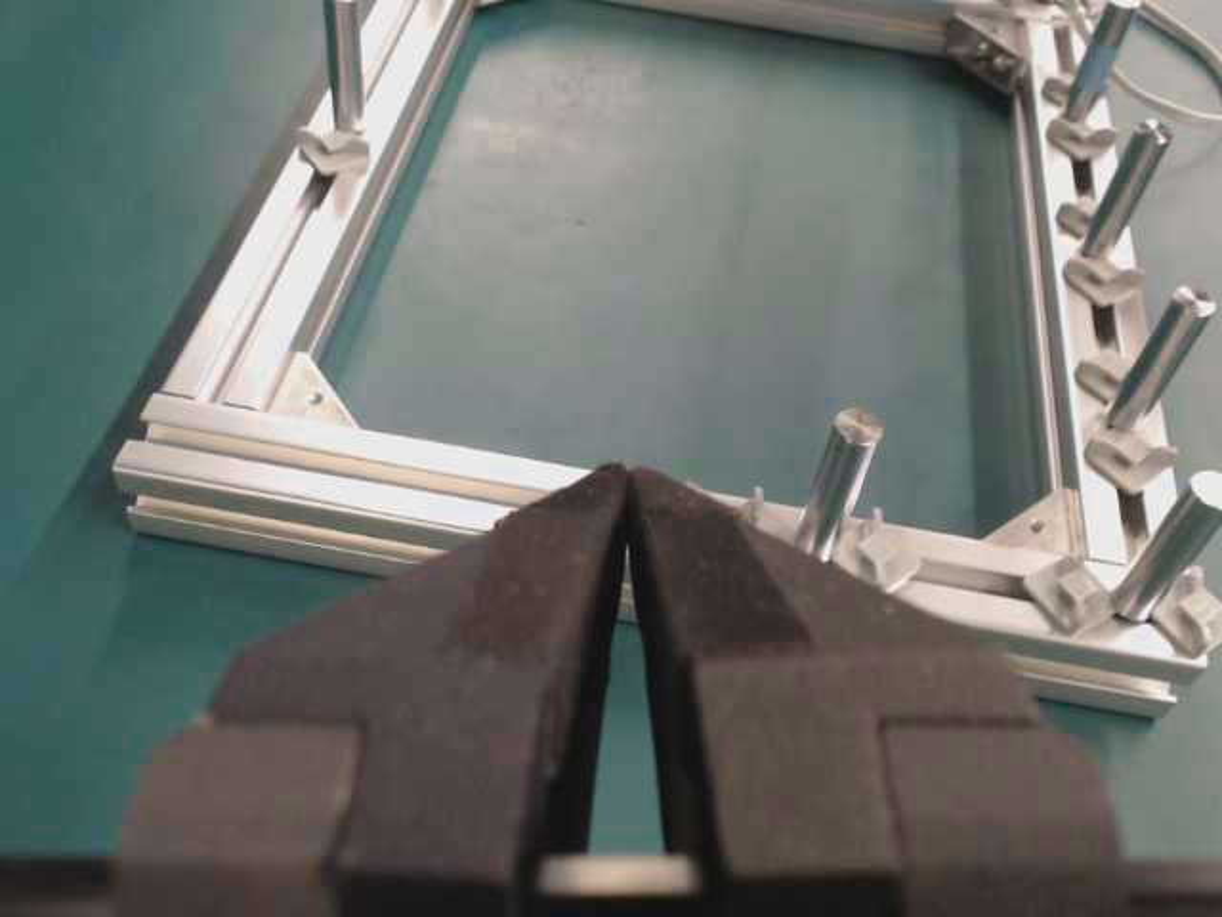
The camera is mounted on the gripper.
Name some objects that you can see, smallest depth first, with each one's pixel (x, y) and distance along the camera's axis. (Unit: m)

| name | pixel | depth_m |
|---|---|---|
| silver metal rod | [1196, 516] | 0.295 |
| silver metal rod | [856, 434] | 0.298 |
| silver metal bracket | [1190, 616] | 0.329 |
| silver metal bracket | [1068, 595] | 0.329 |
| silver metal rod | [1188, 312] | 0.331 |
| silver metal bracket | [871, 551] | 0.337 |
| aluminum profile frame | [245, 446] | 0.348 |
| silver metal bracket | [1053, 524] | 0.358 |
| silver metal bracket | [1127, 459] | 0.365 |
| silver metal bracket | [304, 392] | 0.369 |
| silver metal rod | [1148, 144] | 0.382 |
| silver metal bracket | [1102, 375] | 0.387 |
| silver metal bracket | [1100, 281] | 0.418 |
| silver metal rod | [344, 86] | 0.424 |
| silver metal rod | [1093, 75] | 0.464 |
| silver metal bracket | [986, 46] | 0.537 |

